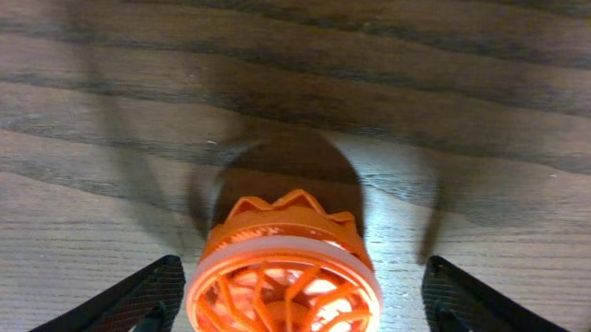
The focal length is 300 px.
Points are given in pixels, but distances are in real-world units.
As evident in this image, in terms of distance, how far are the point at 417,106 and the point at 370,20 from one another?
2.4cm

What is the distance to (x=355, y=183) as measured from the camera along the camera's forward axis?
0.280ft

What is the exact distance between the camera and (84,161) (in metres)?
0.084

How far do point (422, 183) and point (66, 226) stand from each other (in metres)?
0.112

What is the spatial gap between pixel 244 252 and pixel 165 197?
0.035m

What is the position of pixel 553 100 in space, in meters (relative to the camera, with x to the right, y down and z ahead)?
(0.063, -0.016, 0.073)

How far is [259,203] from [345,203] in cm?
2.5

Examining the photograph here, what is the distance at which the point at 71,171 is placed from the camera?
0.280 feet

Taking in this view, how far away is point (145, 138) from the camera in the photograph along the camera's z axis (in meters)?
0.080

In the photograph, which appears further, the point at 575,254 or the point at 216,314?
the point at 575,254

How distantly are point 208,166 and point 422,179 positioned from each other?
6.0 cm

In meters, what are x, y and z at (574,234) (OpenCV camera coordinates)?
(0.087, 0.022, 0.093)

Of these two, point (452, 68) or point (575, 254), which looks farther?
point (575, 254)

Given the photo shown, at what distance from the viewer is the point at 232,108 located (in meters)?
0.075

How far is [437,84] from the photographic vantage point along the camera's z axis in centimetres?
7.1

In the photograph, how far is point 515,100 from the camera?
0.073 m

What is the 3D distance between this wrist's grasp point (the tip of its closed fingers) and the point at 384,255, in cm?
3.1

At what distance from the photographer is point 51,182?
0.087m

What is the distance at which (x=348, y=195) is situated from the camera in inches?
3.45

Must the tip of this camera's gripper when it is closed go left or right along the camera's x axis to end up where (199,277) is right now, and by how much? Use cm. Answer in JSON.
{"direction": "left", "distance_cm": 2.3}

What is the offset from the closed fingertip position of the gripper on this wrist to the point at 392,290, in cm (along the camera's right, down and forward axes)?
(3.6, 1.1, 1.2)

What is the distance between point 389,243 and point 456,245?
2.2 cm

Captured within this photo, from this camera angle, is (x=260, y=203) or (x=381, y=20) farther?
(x=260, y=203)

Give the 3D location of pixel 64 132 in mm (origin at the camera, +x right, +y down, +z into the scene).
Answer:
(-62, -9, 79)
